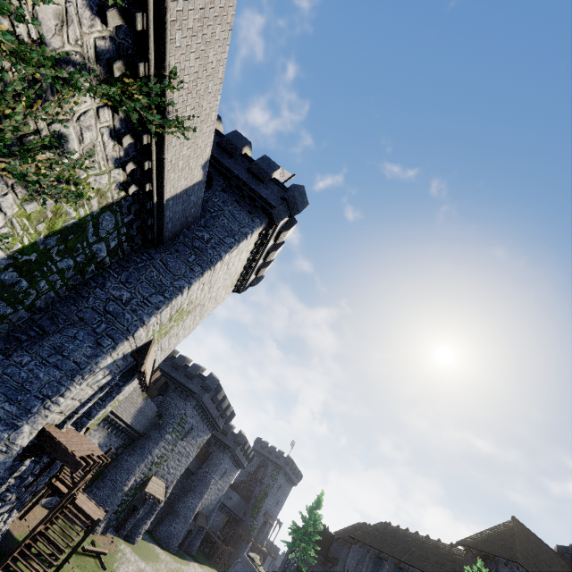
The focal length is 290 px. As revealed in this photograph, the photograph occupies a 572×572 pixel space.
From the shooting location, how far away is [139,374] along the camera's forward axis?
45.7 ft

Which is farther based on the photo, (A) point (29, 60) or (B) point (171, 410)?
(B) point (171, 410)

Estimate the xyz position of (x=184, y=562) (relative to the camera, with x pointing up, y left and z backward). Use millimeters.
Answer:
(-38778, 14221, -40094)

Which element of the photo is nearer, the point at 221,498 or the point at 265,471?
the point at 221,498

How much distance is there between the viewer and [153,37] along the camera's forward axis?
683cm

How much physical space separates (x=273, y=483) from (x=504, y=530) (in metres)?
47.9

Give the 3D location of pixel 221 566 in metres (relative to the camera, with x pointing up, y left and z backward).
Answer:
(-49.32, 11.41, -50.34)

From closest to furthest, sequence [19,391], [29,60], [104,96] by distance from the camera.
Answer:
[29,60], [104,96], [19,391]

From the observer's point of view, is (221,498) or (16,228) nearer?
(16,228)

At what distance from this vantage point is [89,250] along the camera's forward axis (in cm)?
1081

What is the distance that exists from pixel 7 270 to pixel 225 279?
1152 centimetres

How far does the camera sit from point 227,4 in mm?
7699

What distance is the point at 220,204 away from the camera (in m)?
16.5

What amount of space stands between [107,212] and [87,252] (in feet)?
6.12

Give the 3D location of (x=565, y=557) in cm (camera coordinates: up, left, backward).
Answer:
(-3459, -3561, -3647)

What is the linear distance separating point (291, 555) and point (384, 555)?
42.9ft

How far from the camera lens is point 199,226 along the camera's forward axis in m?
15.3

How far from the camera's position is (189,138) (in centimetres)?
1023

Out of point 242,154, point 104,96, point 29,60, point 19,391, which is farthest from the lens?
point 242,154

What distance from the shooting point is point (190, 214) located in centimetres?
1427

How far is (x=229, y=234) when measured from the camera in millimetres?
15734

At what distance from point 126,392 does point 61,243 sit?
12238 mm

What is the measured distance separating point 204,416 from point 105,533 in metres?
13.5
